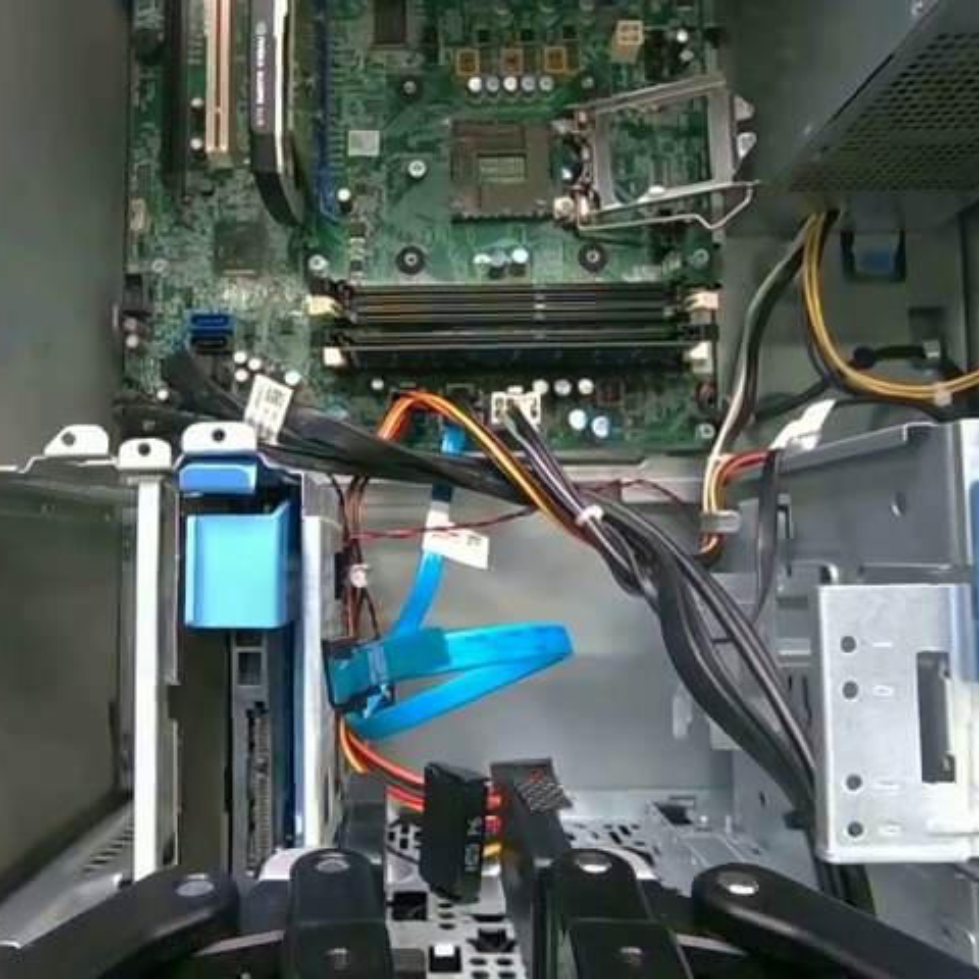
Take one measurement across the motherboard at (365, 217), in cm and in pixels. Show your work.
Physical size ≈ 24.0 cm
Edge pixels: (130, 207), (712, 232)
Size in the image = √((712 − 130)² + (232 − 207)²) = 583 px
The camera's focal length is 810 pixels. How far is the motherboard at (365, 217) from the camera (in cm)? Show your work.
Distance from the camera = focal length × physical size ÷ size in the image = 810 × 24.0 ÷ 583 = 33.3 cm
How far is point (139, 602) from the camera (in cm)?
19.2
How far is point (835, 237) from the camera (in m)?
0.338
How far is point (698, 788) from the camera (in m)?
0.333
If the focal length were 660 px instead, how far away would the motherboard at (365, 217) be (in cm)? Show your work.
Distance from the camera = focal length × physical size ÷ size in the image = 660 × 24.0 ÷ 583 = 27.2 cm
